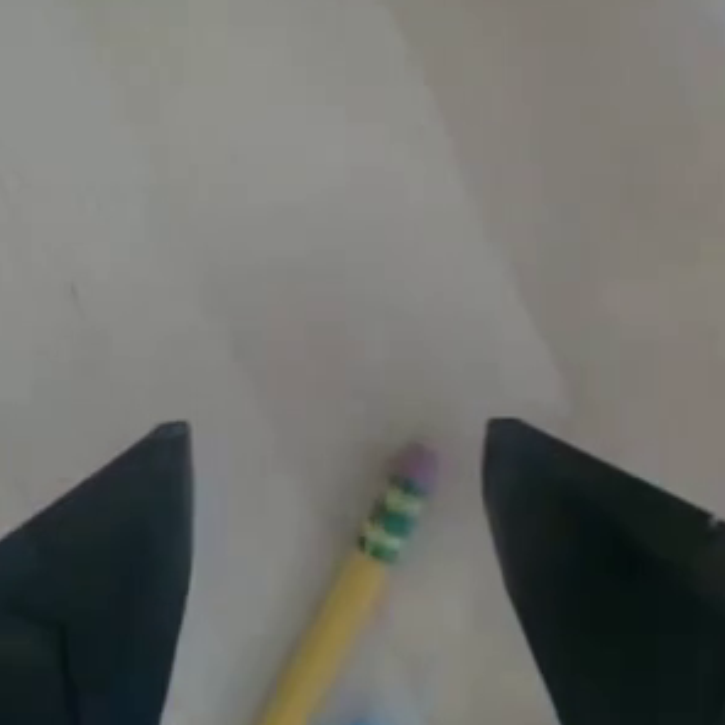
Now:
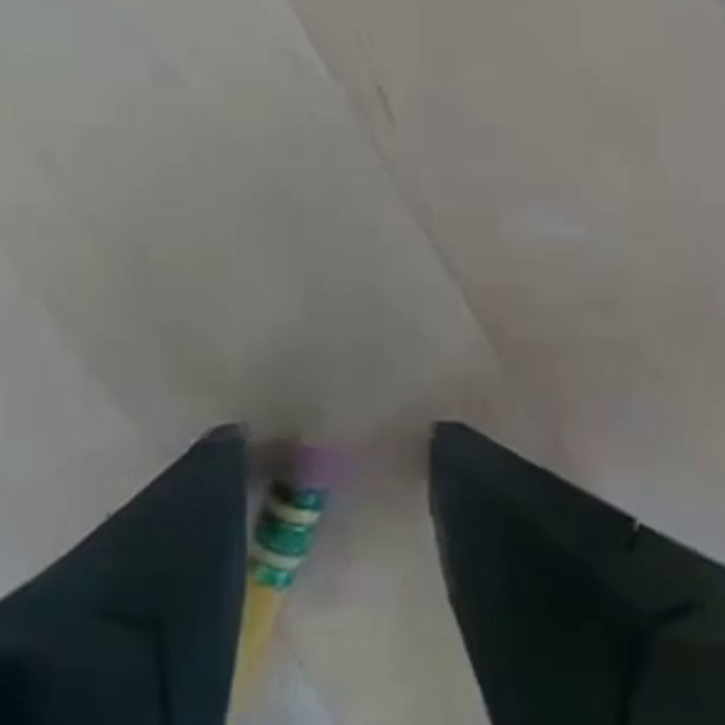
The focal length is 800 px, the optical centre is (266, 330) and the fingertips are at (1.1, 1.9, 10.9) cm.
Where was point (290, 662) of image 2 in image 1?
[381, 636]
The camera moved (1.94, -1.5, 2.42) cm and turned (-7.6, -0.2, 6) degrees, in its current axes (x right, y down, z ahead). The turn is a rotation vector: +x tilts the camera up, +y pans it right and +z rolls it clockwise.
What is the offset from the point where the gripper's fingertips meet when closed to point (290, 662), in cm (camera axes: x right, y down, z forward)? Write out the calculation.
In image 1: (381, 636)
Lens distortion: small
Without the rotation = (381, 636) rotated by (7.6, 0.2, -6) degrees = (404, 507)
Disparity in y = 507 − 662 = -155 px
Pixels from centre = 507 − 330 = 177 px
Depth = (focal length × move down − pixels from centre × move ahead) / disparity = (800 × (-1.5) − 177 × 2.42) / (-155) = (-1200 − 428.34) / (-155) = -1628.34 / (-155) = 10.5 cm
Right of the camera = (x − centre x) × depth / focal length = (290 − 266) × 10.5 / 800 = 0.3 cm
Down from the camera = (y − centre y) × depth / focal length = (662 − 330) × 10.5 / 800 = 4.4 cm
Offset = (right, down, depth) − fingertips = (0.3, 4.4, 10.5) − (1.1, 1.9, 10.9) = (-0.8, 2.5, -0.4) cm
Would closing now pinch that exact spot? no
